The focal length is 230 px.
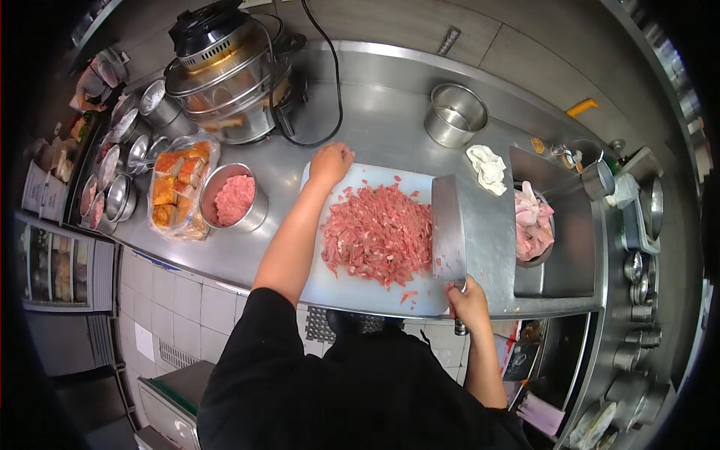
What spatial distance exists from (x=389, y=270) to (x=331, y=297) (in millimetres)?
143

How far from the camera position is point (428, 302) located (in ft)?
1.68

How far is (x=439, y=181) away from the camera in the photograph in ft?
1.48

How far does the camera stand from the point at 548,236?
873mm

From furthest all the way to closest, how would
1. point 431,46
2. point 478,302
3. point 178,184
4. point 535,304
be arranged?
point 535,304, point 431,46, point 178,184, point 478,302

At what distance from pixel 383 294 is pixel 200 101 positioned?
626 mm

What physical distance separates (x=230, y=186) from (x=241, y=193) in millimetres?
44

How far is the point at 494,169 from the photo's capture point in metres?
0.60

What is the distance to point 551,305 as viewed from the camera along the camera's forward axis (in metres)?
0.56

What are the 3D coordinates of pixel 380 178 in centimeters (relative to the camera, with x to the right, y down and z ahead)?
(2.7, -11.9, 55.4)

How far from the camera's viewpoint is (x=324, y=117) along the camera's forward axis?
24.49 inches

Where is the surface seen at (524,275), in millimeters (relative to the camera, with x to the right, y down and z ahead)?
(784, 242, 956)

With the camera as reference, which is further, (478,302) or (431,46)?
(431,46)

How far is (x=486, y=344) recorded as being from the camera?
0.34 meters

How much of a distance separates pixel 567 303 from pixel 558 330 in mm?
1030

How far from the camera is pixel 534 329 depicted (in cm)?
107.5

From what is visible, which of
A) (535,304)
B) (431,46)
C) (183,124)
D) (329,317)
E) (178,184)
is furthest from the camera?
(329,317)

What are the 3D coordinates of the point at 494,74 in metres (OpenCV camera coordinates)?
(0.405, -0.494, 0.538)

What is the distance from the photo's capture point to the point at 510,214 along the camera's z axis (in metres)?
0.61

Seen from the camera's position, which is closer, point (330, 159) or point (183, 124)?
point (330, 159)

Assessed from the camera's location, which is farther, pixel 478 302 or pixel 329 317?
pixel 329 317

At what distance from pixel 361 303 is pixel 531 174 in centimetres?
99.9

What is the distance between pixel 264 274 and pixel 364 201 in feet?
0.93
